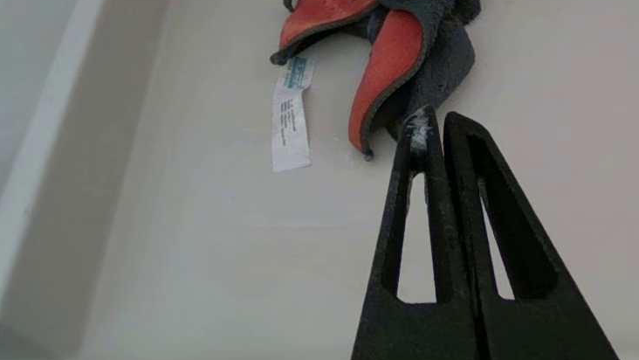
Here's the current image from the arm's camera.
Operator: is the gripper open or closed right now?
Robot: closed, or very nearly
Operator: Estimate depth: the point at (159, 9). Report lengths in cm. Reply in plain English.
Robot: The point at (159, 9) appears at a camera distance of 38.3 centimetres.
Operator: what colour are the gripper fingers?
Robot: The gripper fingers are black.
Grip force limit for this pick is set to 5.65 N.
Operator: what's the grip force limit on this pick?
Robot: 5.65 N
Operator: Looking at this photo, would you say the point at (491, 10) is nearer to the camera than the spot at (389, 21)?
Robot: No.
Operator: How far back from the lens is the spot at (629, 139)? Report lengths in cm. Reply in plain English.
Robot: Judging by eye, the spot at (629, 139) is 28.1 centimetres from the camera.
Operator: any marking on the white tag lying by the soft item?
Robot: It has small lines of dark printed text and a teal printed patch at one end.
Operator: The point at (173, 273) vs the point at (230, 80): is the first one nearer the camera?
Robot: Yes.
